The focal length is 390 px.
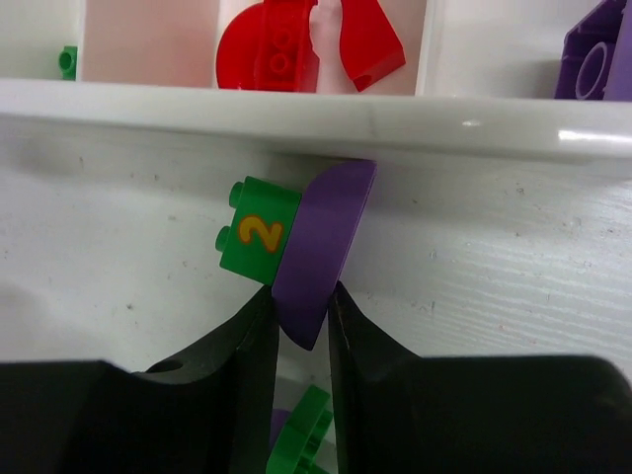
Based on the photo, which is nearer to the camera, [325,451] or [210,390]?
[210,390]

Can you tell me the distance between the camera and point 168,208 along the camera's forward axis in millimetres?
173

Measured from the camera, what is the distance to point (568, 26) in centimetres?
12.5

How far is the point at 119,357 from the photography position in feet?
0.611

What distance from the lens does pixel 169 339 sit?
0.178 meters

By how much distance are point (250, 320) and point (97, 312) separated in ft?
0.406

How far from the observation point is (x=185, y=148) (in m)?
0.169

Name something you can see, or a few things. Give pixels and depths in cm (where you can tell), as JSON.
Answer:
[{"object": "white tray", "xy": [296, 104], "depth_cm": 5.7}, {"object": "table", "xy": [513, 296], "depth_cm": 13.8}, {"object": "stored purple brick", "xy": [596, 54]}, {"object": "red bricks", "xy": [296, 44], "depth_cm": 12.8}]

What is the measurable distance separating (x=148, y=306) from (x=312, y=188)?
0.108m

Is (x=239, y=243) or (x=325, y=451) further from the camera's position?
(x=325, y=451)

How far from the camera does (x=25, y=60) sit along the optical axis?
18.3 cm

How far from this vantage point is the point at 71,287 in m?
0.191

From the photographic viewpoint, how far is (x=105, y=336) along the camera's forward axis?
0.616 ft

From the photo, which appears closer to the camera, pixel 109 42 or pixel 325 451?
pixel 109 42

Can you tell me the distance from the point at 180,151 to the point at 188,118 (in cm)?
11.6

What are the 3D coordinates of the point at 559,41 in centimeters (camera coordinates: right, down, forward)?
(7.9, -6.5, 12.6)

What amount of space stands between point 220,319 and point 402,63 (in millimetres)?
124

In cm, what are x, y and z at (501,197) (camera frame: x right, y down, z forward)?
(6.5, -1.5, 13.7)
